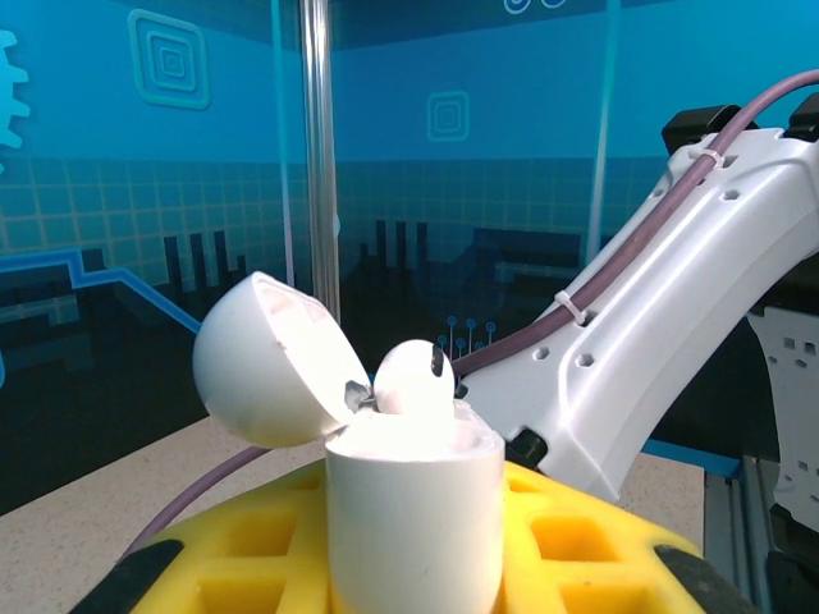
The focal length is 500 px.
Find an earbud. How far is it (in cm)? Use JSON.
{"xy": [413, 384], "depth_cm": 7.9}
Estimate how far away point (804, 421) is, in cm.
31.0
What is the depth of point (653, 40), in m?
0.65
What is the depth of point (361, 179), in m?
0.92
